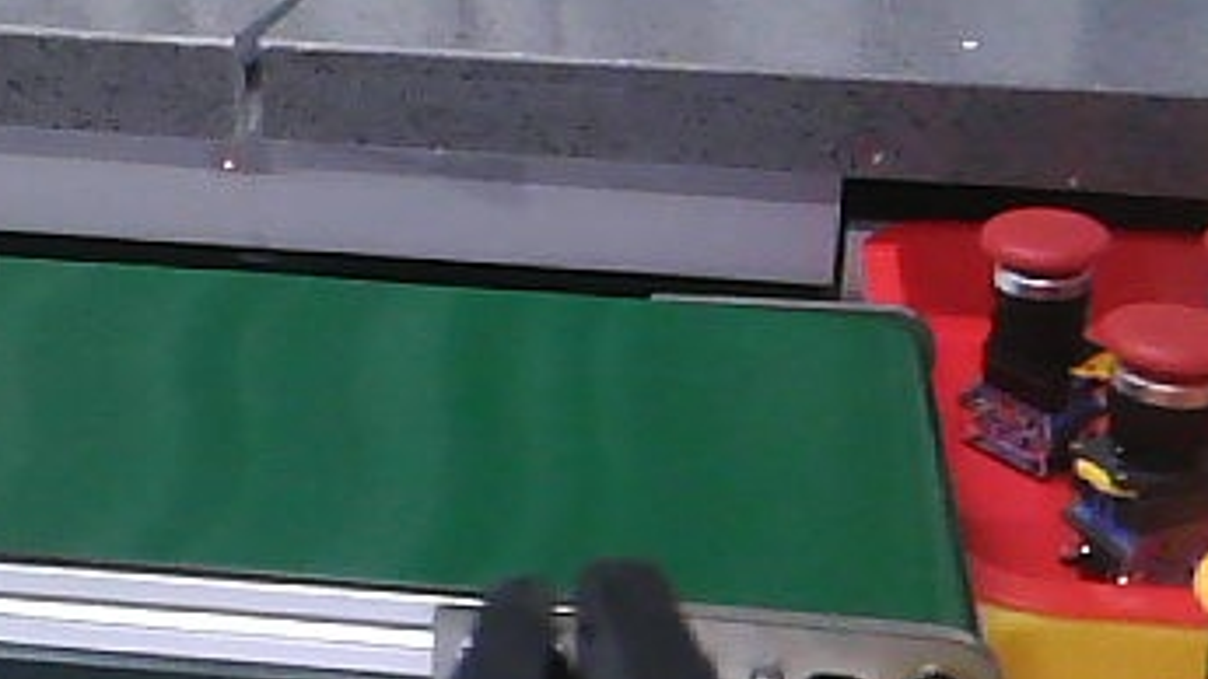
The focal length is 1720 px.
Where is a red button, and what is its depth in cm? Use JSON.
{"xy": [1038, 239], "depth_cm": 51.2}
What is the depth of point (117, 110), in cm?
65.3
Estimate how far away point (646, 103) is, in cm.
62.2
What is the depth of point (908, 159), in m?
0.616
